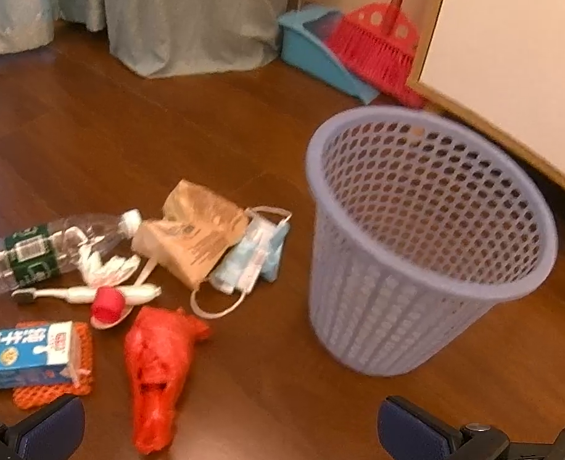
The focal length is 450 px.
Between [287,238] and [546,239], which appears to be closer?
[546,239]

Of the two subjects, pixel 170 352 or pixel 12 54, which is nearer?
pixel 170 352

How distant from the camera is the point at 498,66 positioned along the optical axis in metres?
0.611

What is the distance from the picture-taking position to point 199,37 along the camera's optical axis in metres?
0.854

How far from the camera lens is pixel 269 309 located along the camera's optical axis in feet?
1.694

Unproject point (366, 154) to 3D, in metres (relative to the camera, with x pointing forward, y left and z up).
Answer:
(0.453, -0.082, 0.075)

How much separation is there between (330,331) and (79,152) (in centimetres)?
47.2

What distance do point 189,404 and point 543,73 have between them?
0.625 meters

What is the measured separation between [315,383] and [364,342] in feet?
0.251

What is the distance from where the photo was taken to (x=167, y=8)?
793mm

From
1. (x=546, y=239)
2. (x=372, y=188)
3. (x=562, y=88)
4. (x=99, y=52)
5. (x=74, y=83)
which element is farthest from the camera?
(x=99, y=52)

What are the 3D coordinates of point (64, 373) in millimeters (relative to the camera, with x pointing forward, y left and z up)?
(397, 206, -134)

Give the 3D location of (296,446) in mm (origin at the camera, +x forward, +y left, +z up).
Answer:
(408, -17, -200)

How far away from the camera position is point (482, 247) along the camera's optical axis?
45.1 centimetres

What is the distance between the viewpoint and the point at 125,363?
444 millimetres

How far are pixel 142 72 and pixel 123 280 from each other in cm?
51.6

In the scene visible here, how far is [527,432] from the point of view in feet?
1.463

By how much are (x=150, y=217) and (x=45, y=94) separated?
16.50 inches

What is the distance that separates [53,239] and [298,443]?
339 mm

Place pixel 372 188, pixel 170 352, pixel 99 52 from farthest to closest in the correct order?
1. pixel 99 52
2. pixel 372 188
3. pixel 170 352

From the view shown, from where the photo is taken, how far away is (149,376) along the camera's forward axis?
0.396m

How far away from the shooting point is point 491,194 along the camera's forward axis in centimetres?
43.2

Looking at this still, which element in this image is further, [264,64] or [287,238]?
[264,64]
